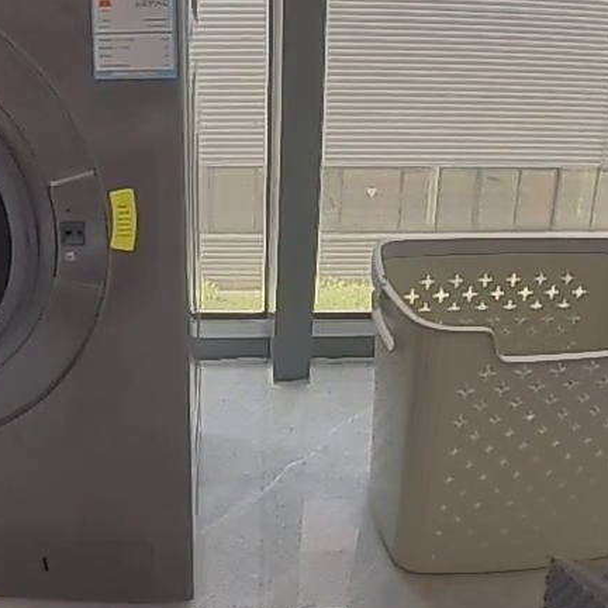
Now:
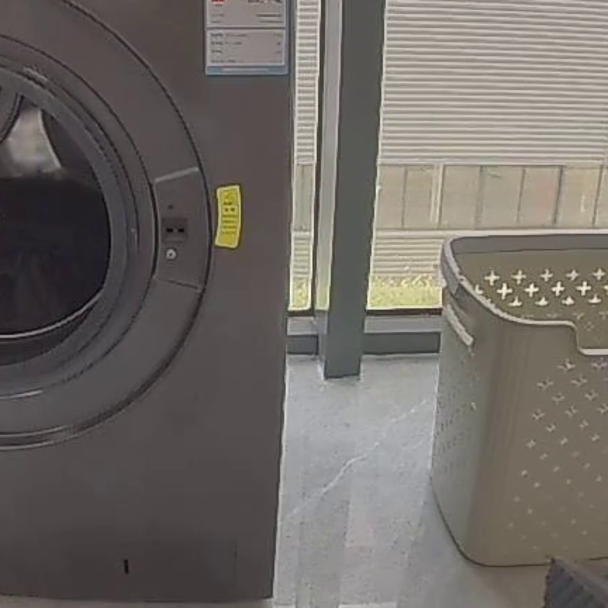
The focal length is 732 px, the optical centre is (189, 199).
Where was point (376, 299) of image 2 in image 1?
[329, 302]
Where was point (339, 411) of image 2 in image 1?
[284, 415]
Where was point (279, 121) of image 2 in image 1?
[181, 125]
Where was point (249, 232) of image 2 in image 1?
[145, 236]
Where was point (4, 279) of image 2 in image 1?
out of view
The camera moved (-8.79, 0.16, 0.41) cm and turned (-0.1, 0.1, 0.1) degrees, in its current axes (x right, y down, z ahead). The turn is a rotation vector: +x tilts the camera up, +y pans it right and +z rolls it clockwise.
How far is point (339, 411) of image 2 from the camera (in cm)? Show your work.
Same point in image 1: (284, 415)
Lens distortion: too large to triangulate
Depth by eye ≈ 113.6 cm
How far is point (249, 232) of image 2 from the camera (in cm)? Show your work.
Same point in image 1: (145, 236)
Lens distortion: small
Without the rotation = (145, 236) rotated by (0.1, -0.1, -0.1) degrees = (144, 235)
Parallax in x = 144 − 249 = -105 px
Pixels from centre = 144 − 189 = -45 px
Depth = (focal length × move right − pixels from centre × move ahead) ÷ parallax = (732 × (-8.79) − (-45) × 0.41) ÷ (-105) = (-6434.28 − (-18.45)) ÷ (-105) = -6415.83 ÷ (-105) = 61.1 cm
